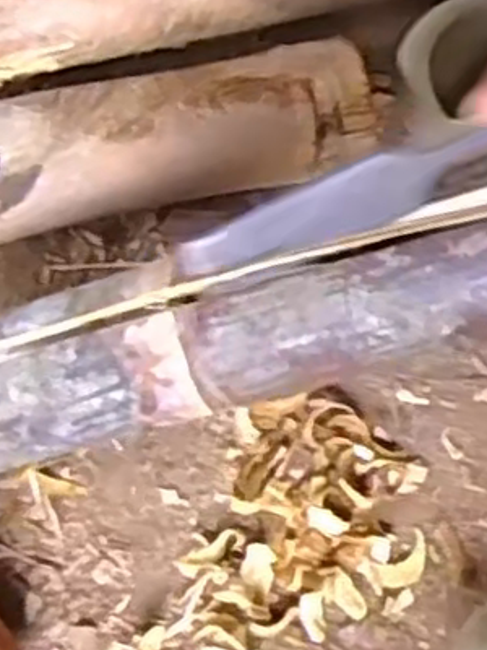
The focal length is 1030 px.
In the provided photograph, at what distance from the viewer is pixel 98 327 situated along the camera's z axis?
1.318 feet

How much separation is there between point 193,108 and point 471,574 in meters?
0.243

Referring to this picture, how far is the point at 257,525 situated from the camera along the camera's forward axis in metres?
0.479

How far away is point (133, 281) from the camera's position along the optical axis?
1.326 feet

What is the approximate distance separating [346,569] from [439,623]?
0.149 ft

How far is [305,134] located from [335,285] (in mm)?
141

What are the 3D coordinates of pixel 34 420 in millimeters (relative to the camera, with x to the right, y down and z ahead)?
(-84, 38, 416)

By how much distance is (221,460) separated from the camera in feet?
1.591

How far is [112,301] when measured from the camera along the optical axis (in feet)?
1.322

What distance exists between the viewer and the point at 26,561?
46.1 cm

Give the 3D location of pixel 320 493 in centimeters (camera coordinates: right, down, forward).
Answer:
(3.3, 7.4, 48.1)

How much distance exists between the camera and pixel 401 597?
0.481 meters

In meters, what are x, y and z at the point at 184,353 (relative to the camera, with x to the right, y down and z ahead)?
(-0.022, 0.010, 0.390)

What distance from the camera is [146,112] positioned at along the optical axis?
47.6 centimetres

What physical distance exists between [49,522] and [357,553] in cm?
13.6

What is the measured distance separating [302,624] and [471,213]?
0.210 m

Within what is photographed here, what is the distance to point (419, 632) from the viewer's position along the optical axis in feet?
1.583
